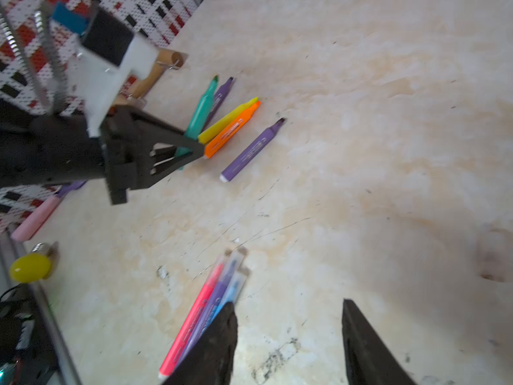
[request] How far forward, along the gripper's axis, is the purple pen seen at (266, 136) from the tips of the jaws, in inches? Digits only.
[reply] 10.1
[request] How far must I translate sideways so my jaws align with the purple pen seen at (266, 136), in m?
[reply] 0.036 to the left
